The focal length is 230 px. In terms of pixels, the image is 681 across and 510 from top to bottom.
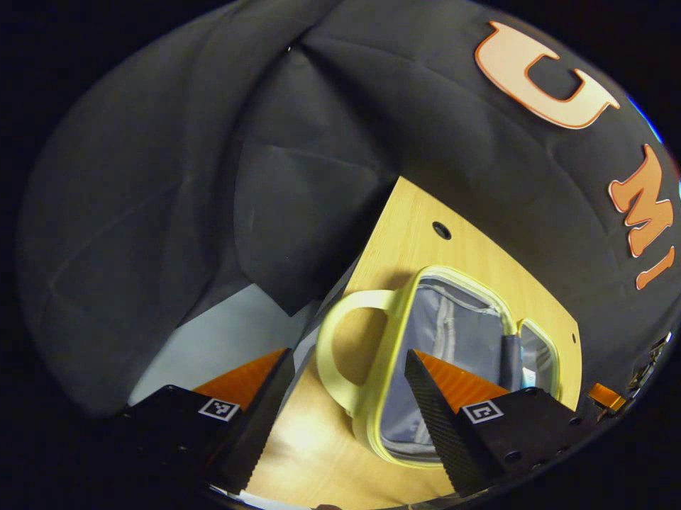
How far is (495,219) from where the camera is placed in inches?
20.30

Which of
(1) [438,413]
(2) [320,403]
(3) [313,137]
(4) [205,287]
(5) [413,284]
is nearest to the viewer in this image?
(1) [438,413]

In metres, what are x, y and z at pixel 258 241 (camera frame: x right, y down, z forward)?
(-0.261, -0.048, 0.689)

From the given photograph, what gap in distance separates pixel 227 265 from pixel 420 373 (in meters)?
0.791

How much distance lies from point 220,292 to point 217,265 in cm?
17.8

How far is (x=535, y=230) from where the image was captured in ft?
1.502

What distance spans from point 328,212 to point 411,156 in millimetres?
294

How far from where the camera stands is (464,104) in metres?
0.319

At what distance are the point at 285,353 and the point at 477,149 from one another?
0.553 metres

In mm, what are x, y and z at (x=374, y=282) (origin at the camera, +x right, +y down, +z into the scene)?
(49, 45, 316)

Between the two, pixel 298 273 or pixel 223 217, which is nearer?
pixel 223 217

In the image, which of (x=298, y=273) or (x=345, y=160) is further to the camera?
(x=298, y=273)

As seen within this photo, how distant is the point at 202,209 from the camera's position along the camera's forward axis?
0.446m

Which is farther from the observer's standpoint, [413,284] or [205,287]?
[205,287]

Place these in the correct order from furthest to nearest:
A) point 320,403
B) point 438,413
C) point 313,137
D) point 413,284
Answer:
point 313,137 > point 413,284 > point 320,403 > point 438,413

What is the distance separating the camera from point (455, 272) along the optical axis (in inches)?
11.19

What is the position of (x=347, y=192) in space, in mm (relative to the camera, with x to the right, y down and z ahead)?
(18, -199, 611)

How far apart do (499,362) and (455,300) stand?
0.137 metres

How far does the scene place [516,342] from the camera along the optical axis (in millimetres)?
249

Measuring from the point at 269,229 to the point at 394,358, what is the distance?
0.586 metres

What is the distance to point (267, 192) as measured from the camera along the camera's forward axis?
0.560 meters

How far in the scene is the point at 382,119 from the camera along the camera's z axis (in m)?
0.427

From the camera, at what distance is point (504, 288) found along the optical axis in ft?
1.526
